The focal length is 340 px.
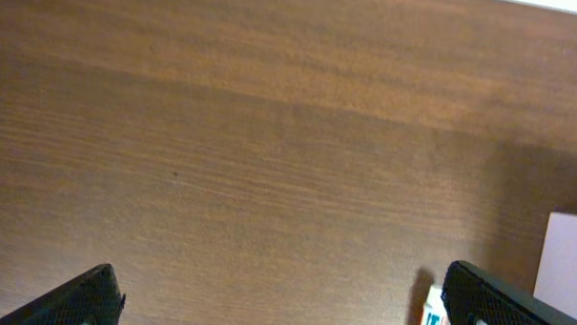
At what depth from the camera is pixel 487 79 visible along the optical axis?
1.173 feet

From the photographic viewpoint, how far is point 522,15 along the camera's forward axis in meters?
0.362

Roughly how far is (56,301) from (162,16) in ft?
1.115

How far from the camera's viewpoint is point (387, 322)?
344mm

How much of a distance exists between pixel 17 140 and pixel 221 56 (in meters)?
0.221

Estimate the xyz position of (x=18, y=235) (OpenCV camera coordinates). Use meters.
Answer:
(-0.267, 0.072, 0.332)

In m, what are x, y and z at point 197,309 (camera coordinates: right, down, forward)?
(-0.090, 0.145, 0.336)

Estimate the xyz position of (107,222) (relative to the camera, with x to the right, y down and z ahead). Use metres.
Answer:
(-0.179, 0.059, 0.336)

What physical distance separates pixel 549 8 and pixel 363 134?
0.245m

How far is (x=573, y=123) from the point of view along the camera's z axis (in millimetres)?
359

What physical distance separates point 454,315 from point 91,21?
39.8 centimetres

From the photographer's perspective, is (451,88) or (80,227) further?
(451,88)

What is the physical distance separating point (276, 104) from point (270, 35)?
0.239 feet

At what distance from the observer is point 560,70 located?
0.361 metres

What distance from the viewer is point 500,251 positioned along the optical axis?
1.150 ft

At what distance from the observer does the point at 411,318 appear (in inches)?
13.57

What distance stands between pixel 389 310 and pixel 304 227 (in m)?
0.120

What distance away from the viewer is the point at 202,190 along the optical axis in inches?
13.44

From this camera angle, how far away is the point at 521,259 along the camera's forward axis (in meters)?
0.351
